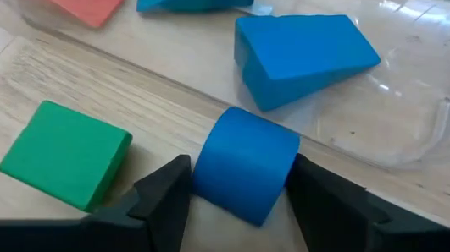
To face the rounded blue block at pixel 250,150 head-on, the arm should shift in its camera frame up.
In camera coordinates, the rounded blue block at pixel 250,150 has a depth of 0.09 m.
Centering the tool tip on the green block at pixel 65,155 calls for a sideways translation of 0.06 m to the left.
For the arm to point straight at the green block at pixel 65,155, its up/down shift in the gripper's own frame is 0.01 m up.
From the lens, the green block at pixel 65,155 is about 0.10 m away.
